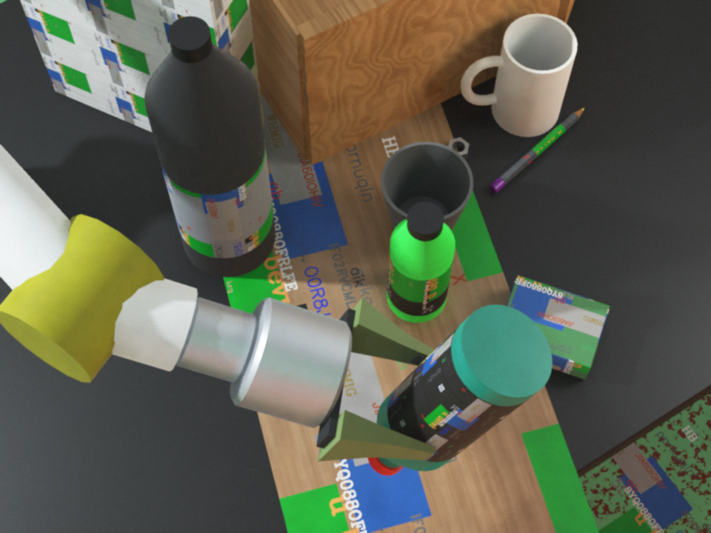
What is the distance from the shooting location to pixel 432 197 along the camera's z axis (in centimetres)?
114.4

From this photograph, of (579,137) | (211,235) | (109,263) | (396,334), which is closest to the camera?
(109,263)

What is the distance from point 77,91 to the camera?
46.43 inches

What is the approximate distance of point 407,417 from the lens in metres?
0.825

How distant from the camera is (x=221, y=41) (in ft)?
3.252

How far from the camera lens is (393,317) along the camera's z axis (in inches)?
43.06

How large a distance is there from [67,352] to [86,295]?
3.7 cm

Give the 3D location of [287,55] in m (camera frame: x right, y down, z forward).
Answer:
(-0.059, -0.185, 1.042)

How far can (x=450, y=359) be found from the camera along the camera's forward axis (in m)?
0.767

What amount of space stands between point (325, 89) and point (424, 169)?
123mm

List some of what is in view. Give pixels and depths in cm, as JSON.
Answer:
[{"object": "pencil", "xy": [535, 152], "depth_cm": 116.2}, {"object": "bottle", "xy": [212, 152], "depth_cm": 91.5}]

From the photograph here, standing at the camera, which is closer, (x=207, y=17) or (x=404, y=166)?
(x=207, y=17)

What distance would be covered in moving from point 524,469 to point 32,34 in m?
0.667

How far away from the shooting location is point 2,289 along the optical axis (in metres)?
1.105

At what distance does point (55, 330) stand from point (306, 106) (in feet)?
1.349

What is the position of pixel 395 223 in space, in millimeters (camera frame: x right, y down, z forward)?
(37, -39, 1093)

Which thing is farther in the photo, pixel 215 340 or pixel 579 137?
pixel 579 137

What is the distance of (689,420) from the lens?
2.012 metres
